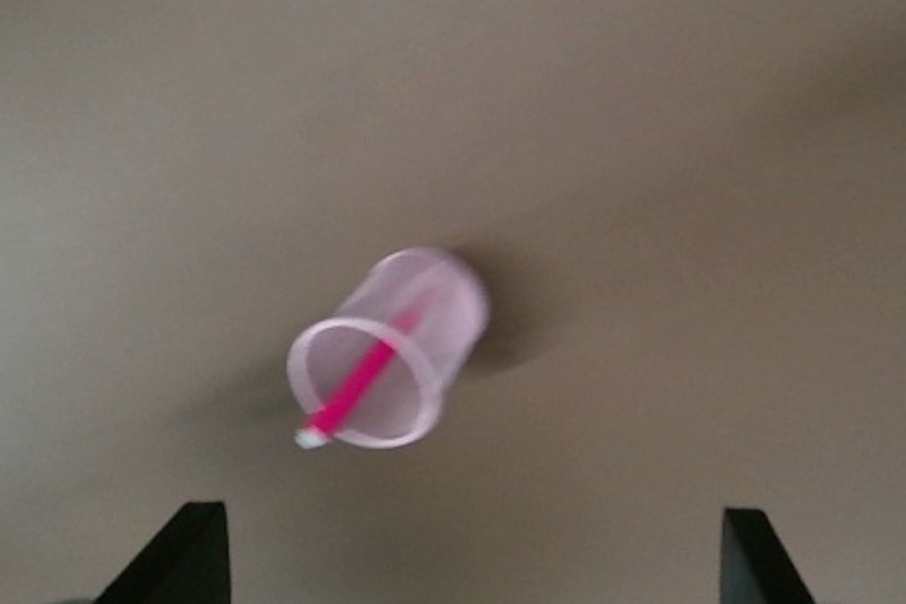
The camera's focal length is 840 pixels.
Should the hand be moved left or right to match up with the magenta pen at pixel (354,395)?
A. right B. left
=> B
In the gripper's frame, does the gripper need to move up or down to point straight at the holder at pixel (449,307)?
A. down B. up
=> A
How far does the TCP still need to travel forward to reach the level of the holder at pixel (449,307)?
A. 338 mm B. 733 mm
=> A
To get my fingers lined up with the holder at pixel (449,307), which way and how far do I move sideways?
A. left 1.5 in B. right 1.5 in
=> A
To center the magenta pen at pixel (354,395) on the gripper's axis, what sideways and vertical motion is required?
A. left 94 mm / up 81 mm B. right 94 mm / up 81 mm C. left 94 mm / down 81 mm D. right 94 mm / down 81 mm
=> C
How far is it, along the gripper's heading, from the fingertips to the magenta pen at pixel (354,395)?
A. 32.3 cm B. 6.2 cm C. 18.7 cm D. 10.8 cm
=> A
